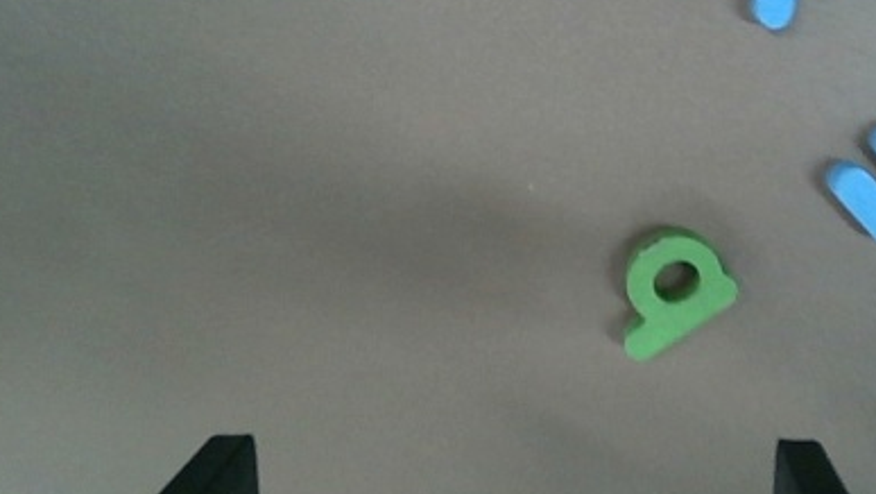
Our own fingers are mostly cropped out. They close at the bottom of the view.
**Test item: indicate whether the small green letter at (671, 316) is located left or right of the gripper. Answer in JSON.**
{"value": "right"}

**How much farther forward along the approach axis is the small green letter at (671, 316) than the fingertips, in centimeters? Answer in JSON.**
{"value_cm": 5.5}

